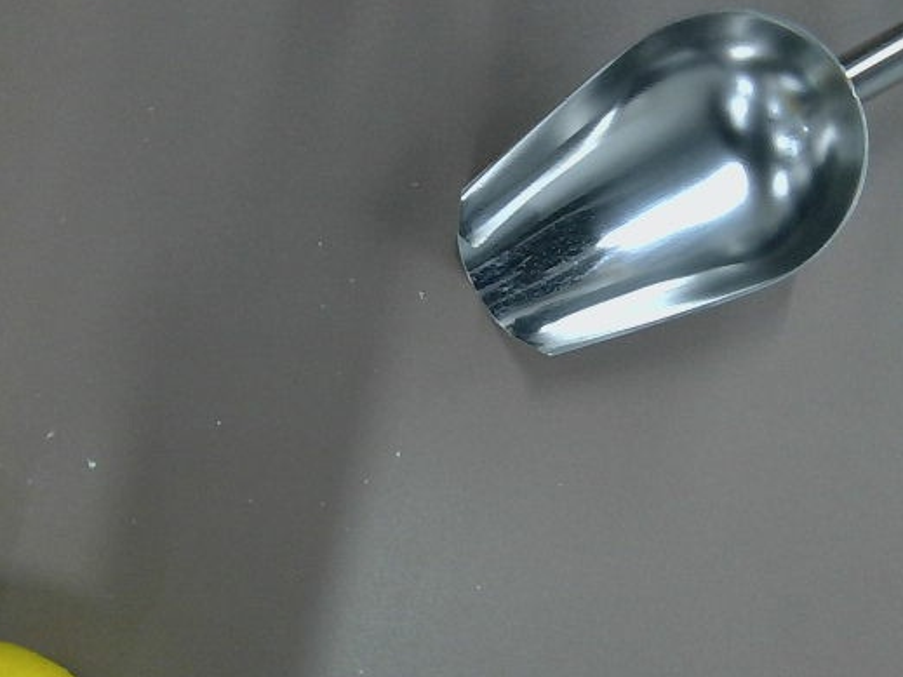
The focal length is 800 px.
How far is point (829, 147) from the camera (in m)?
0.276
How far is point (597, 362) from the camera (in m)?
0.314
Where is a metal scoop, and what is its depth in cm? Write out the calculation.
Location: (702, 166)
Edges: (729, 12), (810, 257)
Apparent span = √((810 - 729)² + (257 - 12)²) = 258 px
Real span ≈ 8.8 cm
Depth = focal length × real span / apparent span = 800 × 8.8 / 258 = 27.3 cm
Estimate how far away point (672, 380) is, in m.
0.315
